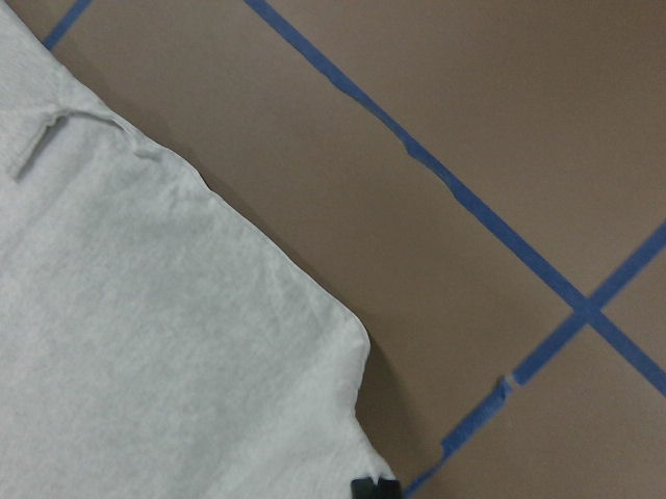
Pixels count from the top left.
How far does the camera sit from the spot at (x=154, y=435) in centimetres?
32.6 centimetres
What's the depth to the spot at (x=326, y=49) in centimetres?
32.1 centimetres
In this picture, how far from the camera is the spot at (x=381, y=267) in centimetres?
30.7 centimetres
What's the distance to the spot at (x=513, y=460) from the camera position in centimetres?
28.6 centimetres
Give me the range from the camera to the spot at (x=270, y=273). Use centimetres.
31.5 centimetres
